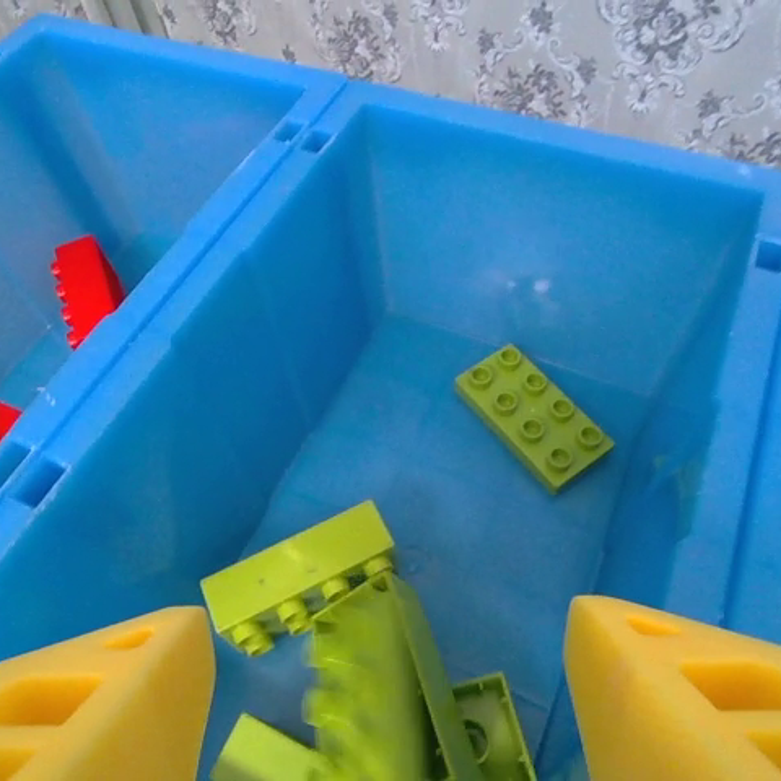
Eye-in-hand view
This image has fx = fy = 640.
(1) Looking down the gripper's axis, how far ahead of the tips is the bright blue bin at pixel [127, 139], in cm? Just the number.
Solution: 24.1
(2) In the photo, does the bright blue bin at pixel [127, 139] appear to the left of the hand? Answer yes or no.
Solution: Yes.
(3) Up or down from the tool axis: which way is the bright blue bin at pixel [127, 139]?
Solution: up
